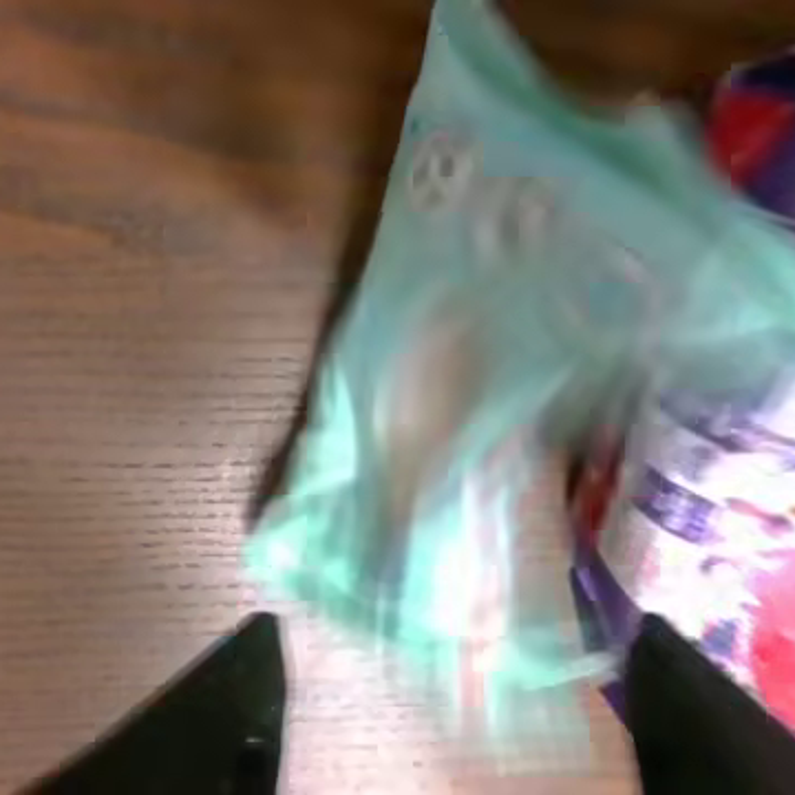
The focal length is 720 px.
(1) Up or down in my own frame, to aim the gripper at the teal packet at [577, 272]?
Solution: You'd move up.
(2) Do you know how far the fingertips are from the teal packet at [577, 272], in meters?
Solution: The gap is 0.055 m.
